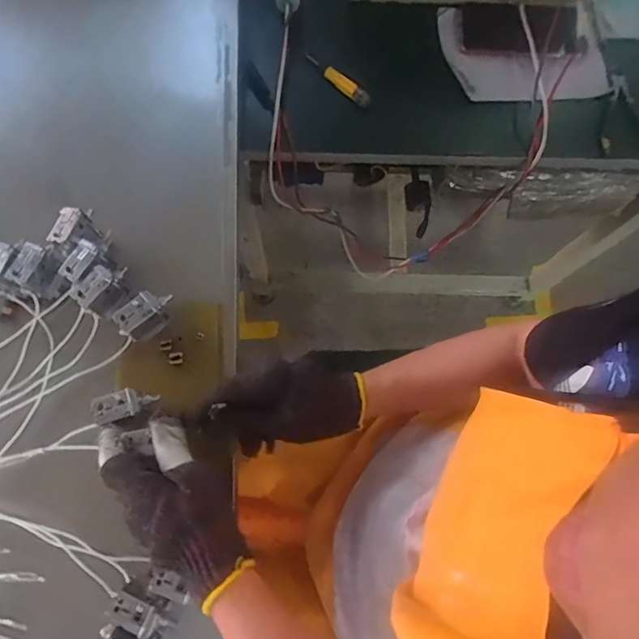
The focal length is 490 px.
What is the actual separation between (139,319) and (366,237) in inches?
43.43

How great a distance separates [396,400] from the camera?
0.45m

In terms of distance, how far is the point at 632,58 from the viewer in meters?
0.68

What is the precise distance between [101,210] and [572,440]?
0.59 metres

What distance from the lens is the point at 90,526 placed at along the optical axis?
53.0 cm

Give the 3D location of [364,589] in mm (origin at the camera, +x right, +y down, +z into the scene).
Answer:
(41, 245, 443)

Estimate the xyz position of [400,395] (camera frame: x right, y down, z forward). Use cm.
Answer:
(7.4, 6.9, 44.5)

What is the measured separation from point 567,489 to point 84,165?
61.4 centimetres

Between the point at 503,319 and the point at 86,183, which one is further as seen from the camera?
the point at 503,319

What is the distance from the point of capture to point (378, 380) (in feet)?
1.46

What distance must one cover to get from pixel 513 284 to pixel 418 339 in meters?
0.31

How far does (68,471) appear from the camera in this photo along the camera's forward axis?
536 mm

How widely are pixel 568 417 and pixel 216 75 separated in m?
0.53

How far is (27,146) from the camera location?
0.57 meters

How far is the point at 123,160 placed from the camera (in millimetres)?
613

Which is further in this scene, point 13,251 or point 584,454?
point 13,251

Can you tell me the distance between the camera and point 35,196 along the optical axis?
600 millimetres

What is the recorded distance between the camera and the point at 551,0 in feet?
2.27

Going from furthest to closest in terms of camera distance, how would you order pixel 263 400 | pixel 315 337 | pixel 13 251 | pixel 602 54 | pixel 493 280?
pixel 315 337 > pixel 493 280 > pixel 602 54 > pixel 13 251 > pixel 263 400

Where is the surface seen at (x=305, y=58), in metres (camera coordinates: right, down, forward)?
(-0.019, -0.345, 0.645)

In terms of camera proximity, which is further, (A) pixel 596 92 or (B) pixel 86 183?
(A) pixel 596 92

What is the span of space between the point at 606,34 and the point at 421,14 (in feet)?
0.84

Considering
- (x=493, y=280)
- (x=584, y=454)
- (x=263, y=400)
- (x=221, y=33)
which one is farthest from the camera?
(x=493, y=280)
